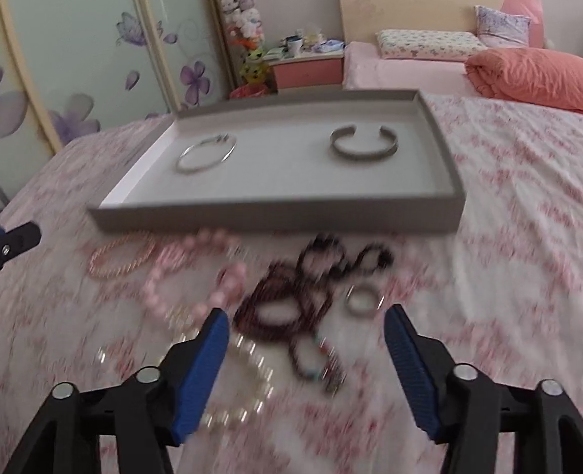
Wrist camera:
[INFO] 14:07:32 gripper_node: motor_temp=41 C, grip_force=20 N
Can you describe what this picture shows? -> Several bracelets and a small ring lie on a floral-patterned surface in front of a shallow white and grey tray holding two more bands, with gripper fingers at the bottom and pink bedding in the background.
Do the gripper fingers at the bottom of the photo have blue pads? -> Yes, they do
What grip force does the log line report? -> 20 N
Let me check the distance from the tray at (278, 216) to point (471, 202). I need it in inches. Just the number. -> 6.1
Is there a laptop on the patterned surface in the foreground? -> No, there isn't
For this image, determine the depth of point (97, 332). I need it in inches. Just the number. -> 7.6
For this image, determine the depth of point (353, 42). I need it in inches. Just the number. -> 70.1
Distance from camera to the tray at (278, 216): does it exceed 17 inches? Answer yes or no. -> No.
